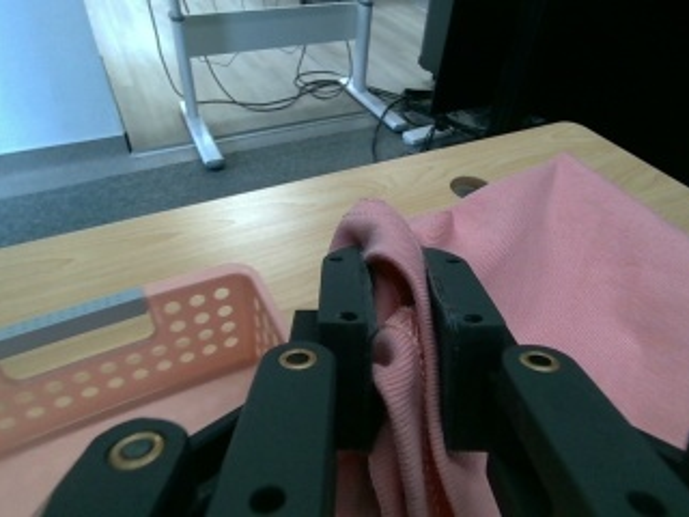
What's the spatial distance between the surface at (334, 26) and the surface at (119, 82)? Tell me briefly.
Looks like 3.2 ft.
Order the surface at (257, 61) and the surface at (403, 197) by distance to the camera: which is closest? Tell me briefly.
It looks like the surface at (403, 197) is nearer.
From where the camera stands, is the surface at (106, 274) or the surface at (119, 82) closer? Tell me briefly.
The surface at (106, 274) is the nearer one.
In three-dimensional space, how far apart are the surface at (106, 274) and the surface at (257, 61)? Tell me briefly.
About 7.2 ft, straight-line.
